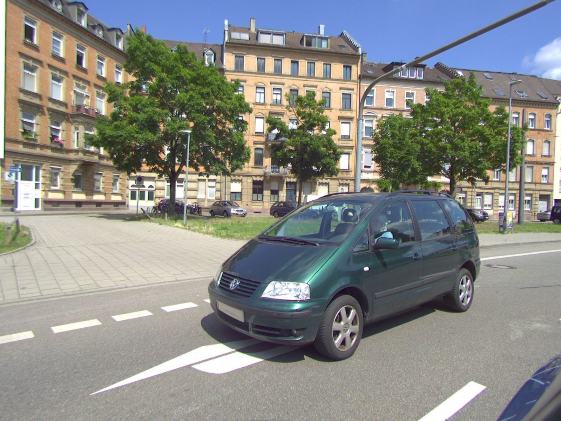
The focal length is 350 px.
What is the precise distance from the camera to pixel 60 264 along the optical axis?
7518 millimetres

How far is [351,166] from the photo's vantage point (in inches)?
1647

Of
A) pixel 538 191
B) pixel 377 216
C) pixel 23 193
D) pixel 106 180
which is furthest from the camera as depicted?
pixel 538 191

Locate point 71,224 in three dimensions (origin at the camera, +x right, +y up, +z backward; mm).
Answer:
(-10690, -700, -17205)

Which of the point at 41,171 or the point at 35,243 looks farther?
the point at 41,171

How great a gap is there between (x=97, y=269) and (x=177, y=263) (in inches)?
69.7

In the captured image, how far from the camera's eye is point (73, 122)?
30032 mm

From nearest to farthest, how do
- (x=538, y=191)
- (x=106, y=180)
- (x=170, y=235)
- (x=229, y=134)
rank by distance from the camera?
(x=170, y=235) < (x=229, y=134) < (x=106, y=180) < (x=538, y=191)

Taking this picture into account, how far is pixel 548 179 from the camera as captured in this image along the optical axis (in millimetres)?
47078

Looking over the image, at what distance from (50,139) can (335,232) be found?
1280 inches

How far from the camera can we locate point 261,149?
1570 inches

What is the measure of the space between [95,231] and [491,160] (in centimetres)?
2914

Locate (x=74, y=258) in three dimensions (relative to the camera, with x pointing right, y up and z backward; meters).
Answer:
(-4.96, -1.12, -8.12)

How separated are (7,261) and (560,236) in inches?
993

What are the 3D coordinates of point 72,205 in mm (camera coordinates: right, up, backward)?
(-18829, 404, -30481)

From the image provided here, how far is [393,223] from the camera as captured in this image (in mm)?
5131

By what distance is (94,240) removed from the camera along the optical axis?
11307mm

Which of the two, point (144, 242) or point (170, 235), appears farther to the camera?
point (170, 235)

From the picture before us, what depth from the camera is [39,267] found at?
23.1ft

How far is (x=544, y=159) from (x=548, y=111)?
585 centimetres

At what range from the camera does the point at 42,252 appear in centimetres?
892

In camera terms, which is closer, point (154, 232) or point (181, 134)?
point (154, 232)

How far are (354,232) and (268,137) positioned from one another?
1425 inches
